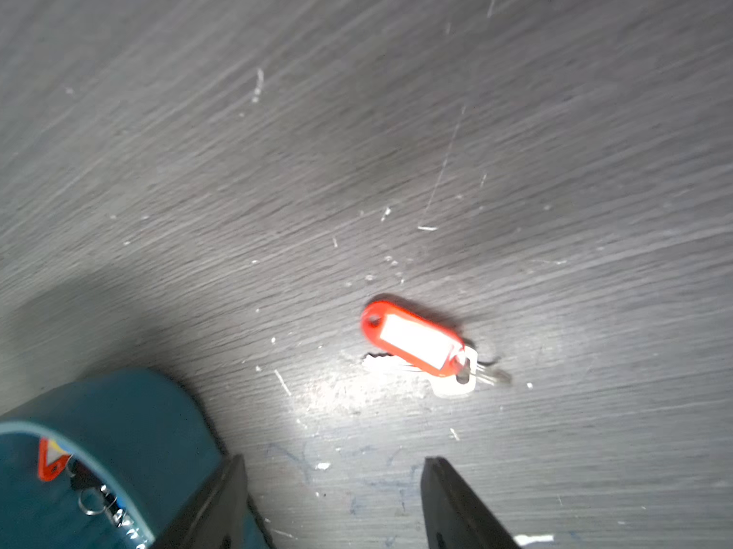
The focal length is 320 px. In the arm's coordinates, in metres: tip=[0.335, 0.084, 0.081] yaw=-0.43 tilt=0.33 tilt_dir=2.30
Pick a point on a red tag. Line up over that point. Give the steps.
Red tag: pixel (409, 337)
Where the gripper would land: (385, 354)
Offset right in the image ~ 0.011 m
Offset up in the image ~ 0.010 m
Image right, in the arm's axes = (cos(yaw), sin(yaw)) = (cos(-0.43), sin(-0.43)) = (0.909, -0.417)
Image up, in the arm's axes = (-sin(yaw), cos(yaw)) = (0.417, 0.909)
Move = offset right * image right + offset up * image up = 0.011 * (0.909, -0.417) + 0.010 * (0.417, 0.909) = (0.014, 0.005) m
Goal = tip + move = (0.335, 0.084) + (0.014, 0.005) = (0.349, 0.089) m
Distance to move = sqrt(0.014**2 + 0.005**2) = 0.015 m
Lined up already (within 0.02 m)? 0.015 < 0.02, so yes
